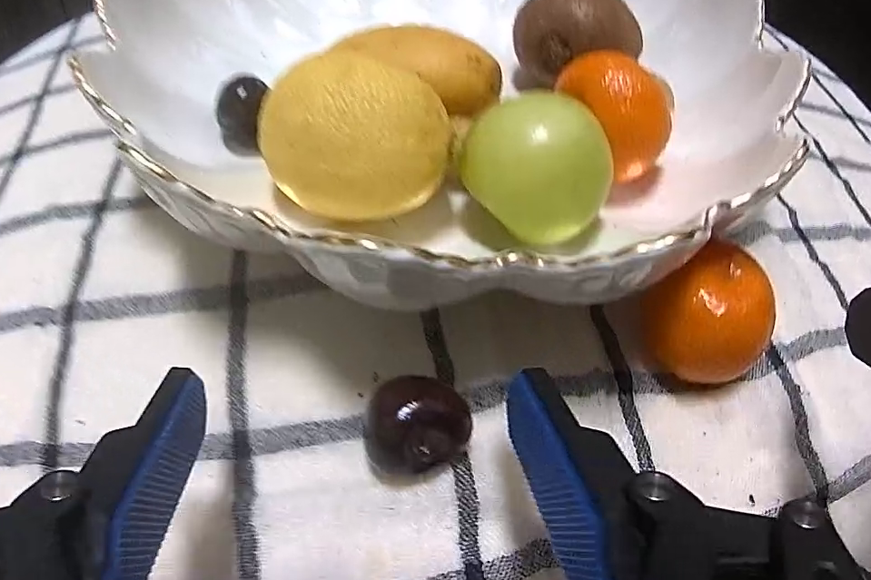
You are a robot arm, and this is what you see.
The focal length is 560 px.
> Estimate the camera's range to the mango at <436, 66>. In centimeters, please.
19.6
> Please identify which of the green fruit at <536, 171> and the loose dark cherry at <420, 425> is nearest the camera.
loose dark cherry
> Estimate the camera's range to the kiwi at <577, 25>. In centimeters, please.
20.2
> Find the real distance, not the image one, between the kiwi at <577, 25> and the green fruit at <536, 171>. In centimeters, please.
9.0
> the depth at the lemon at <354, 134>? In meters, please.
0.156
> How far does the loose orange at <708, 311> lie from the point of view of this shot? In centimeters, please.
13.5
